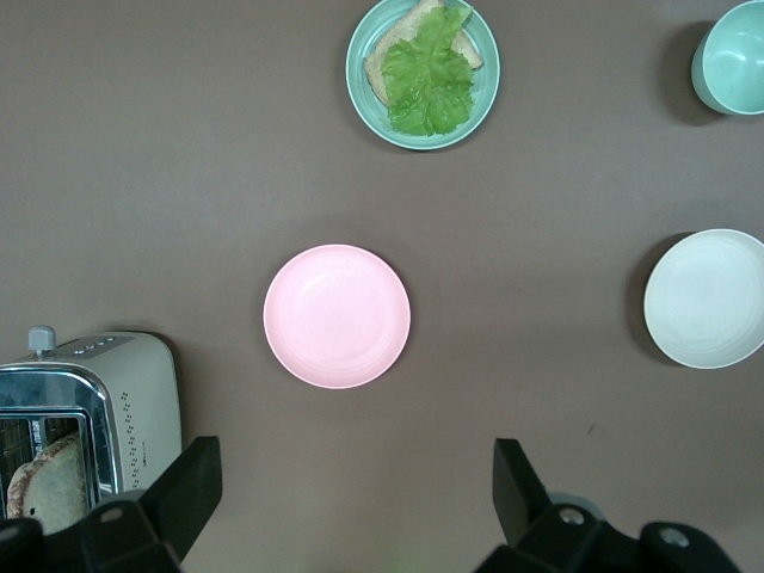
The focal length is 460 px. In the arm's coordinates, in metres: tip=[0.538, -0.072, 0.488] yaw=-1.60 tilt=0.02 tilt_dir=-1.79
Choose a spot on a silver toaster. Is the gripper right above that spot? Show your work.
Silver toaster: pixel (102, 387)
Where the gripper would land: (370, 304)
Gap right in the picture ≈ -0.284 m
Gap up in the picture ≈ -0.063 m
Picture right, in the arm's axes = (cos(yaw), sin(yaw)) = (cos(-1.60), sin(-1.60)) = (-0.029, -1.000)
Picture up, in the arm's axes = (-sin(yaw), cos(yaw)) = (1.000, -0.029)
Move = gap right × picture right + gap up × picture up = -0.284 × (-0.029, -1.000) + (-0.063) × (1.000, -0.029) = (-0.055, 0.286) m
New position = tip + move = (0.538, -0.072) + (-0.055, 0.286) = (0.483, 0.214) m
Distance to move = √((-0.055)² + 0.286²) = 0.291 m
Lined up (within 0.02 m)? 0.291 ≥ 0.02, so no
